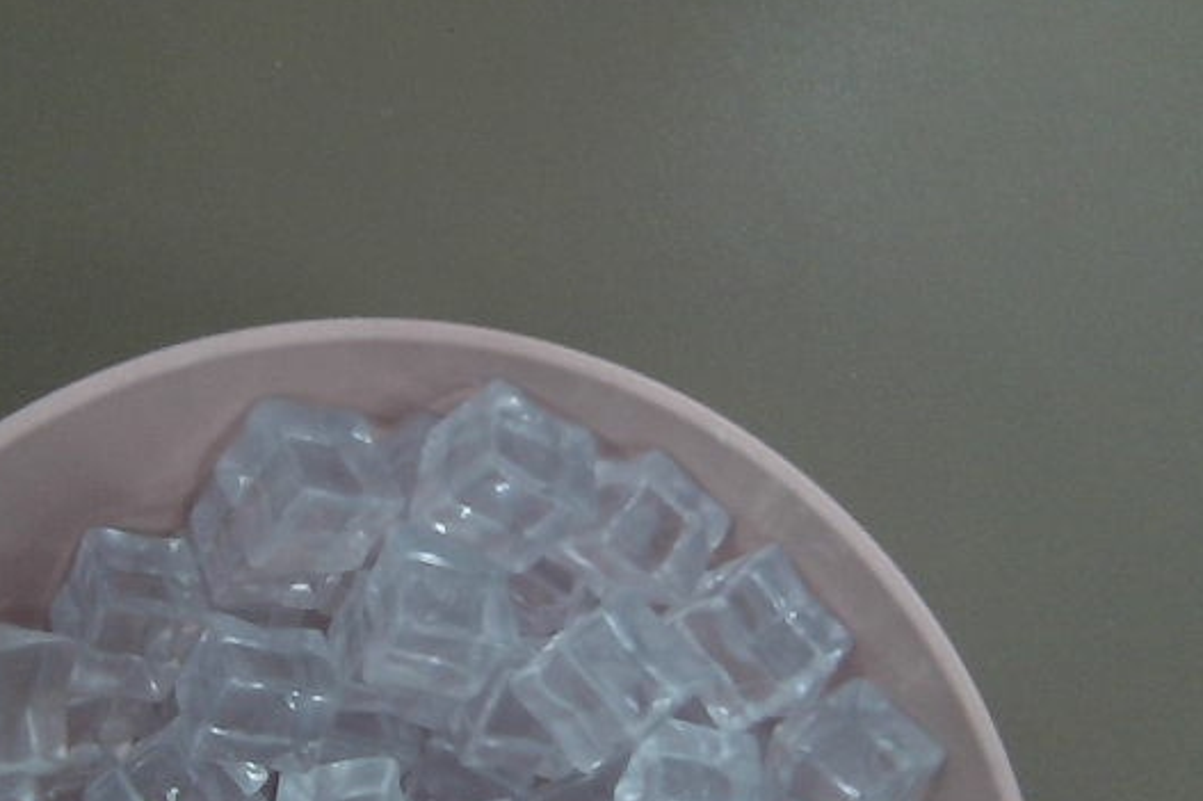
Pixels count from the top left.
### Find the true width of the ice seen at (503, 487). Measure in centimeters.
3.1 centimetres.

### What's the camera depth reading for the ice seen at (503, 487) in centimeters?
17.7 centimetres.

